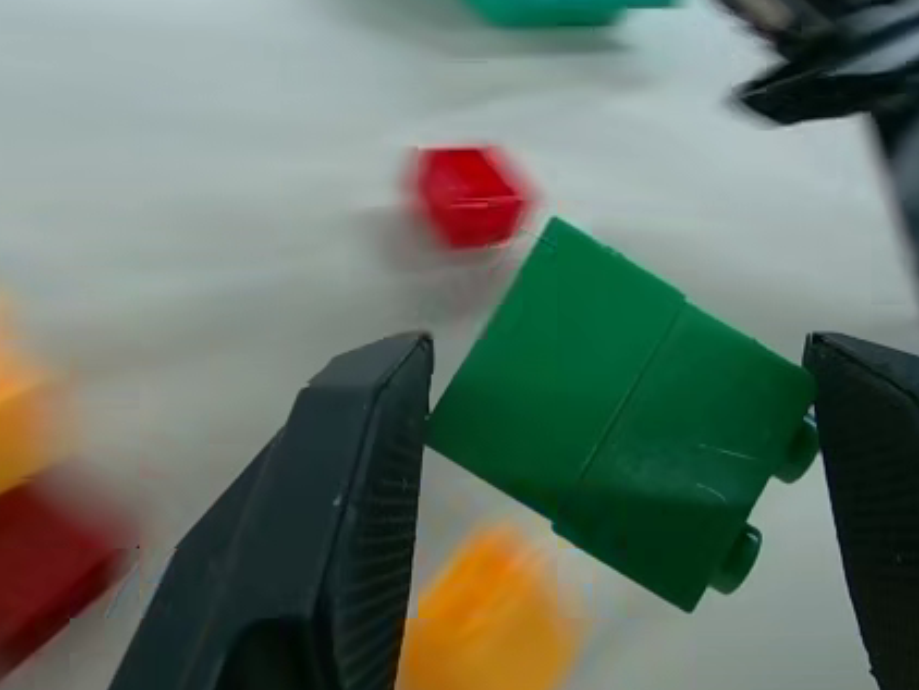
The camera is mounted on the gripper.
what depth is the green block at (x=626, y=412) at 100 mm
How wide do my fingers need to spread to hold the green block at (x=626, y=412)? 37 mm
